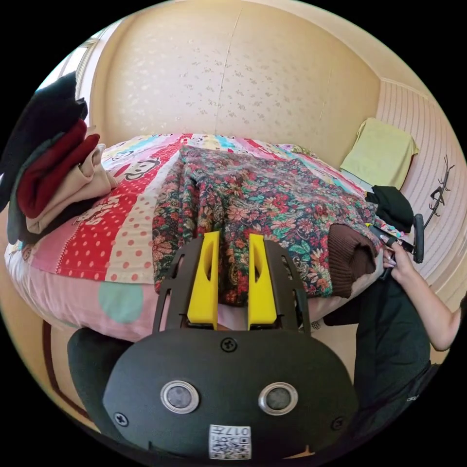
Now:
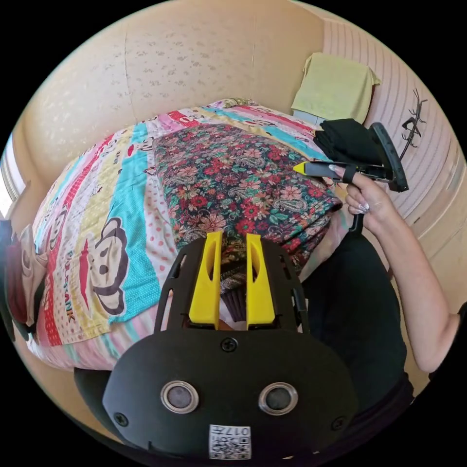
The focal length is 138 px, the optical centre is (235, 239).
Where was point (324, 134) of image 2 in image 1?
[375, 196]
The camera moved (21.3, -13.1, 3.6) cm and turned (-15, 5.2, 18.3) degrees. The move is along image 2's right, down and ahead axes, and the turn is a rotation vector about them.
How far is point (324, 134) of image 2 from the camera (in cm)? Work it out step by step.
In image 1: (375, 196)
Lens distortion: too large to triangulate
Estimated depth ~ 42.3 cm
